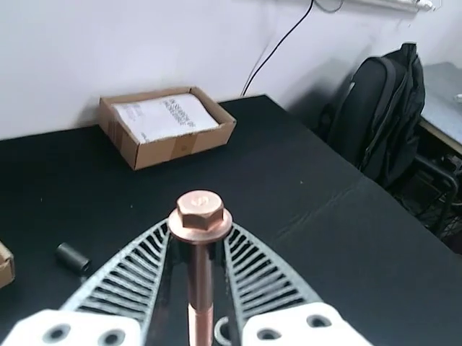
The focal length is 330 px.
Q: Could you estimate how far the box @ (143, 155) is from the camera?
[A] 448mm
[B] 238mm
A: A
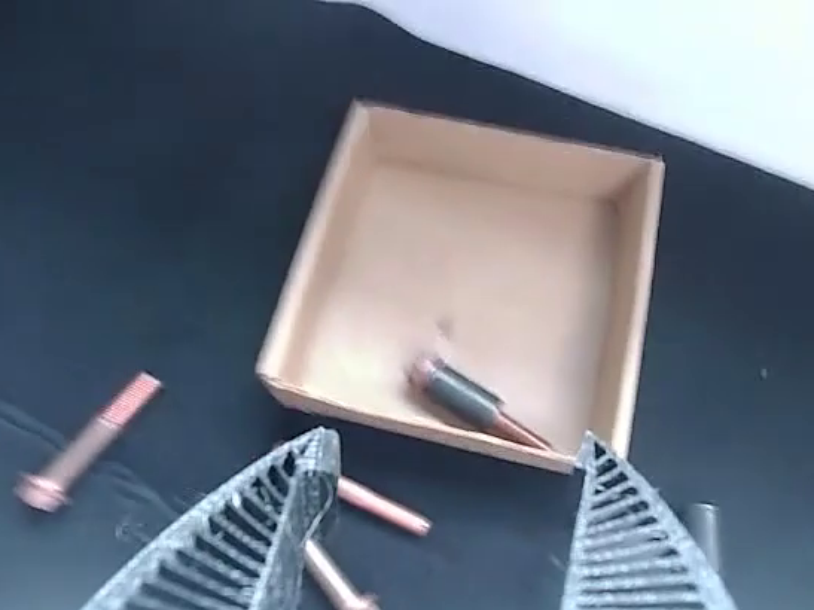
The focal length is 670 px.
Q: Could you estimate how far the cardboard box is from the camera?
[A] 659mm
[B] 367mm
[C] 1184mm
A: B
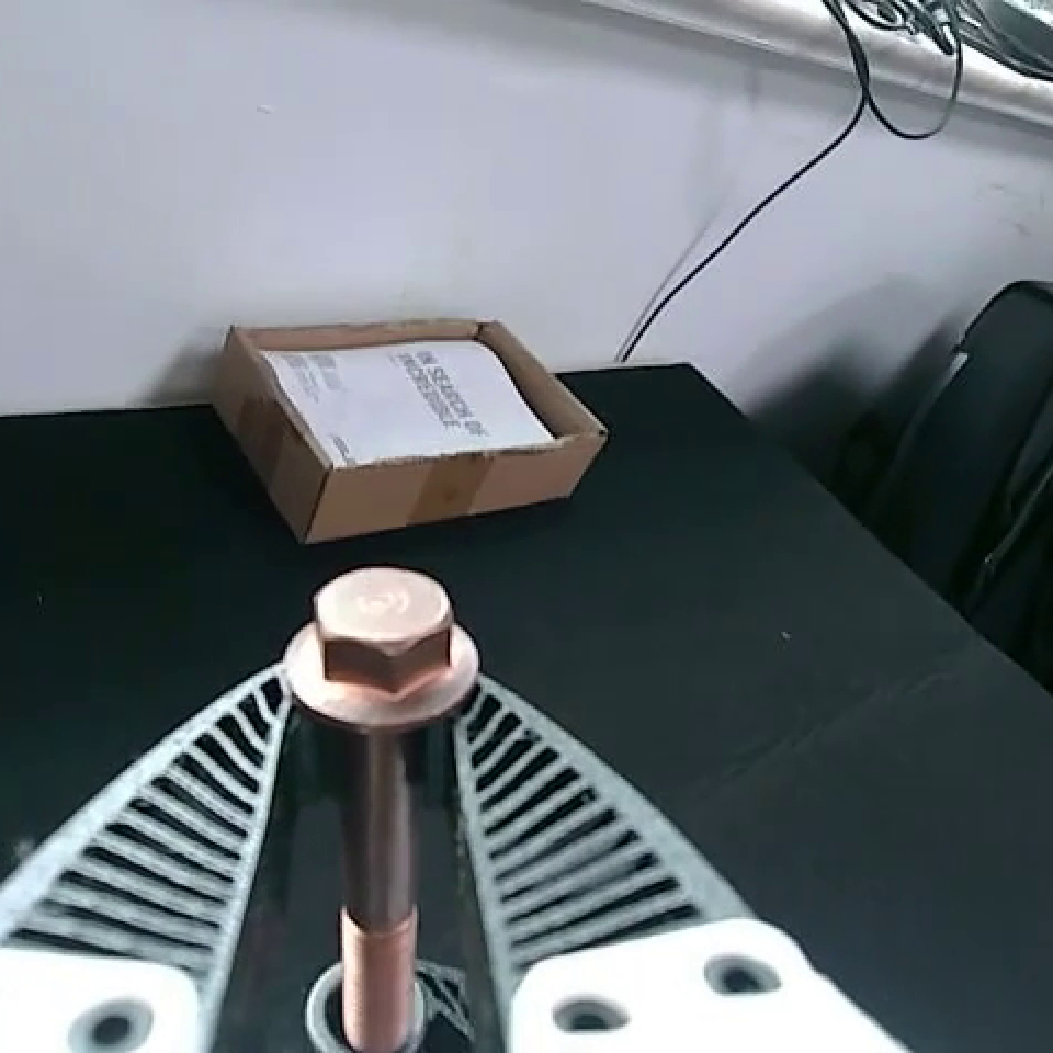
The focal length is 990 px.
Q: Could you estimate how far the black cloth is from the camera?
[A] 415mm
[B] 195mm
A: A
